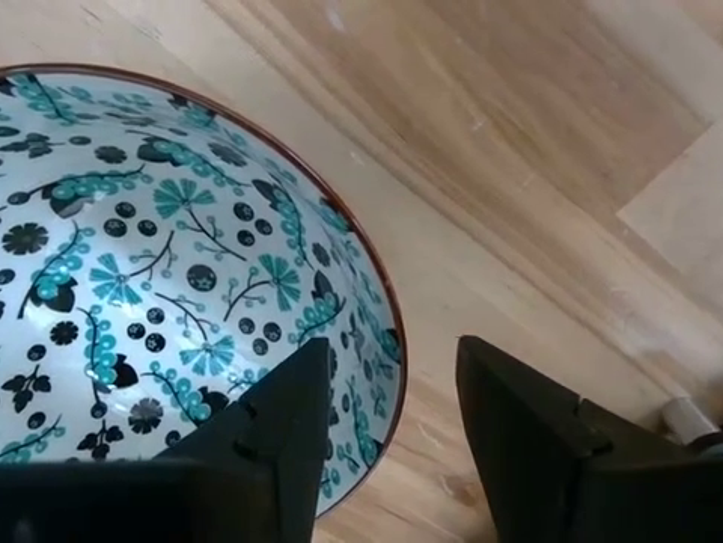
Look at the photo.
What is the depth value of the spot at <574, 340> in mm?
165 mm
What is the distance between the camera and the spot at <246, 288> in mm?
148 mm
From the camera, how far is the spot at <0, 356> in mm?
126 mm
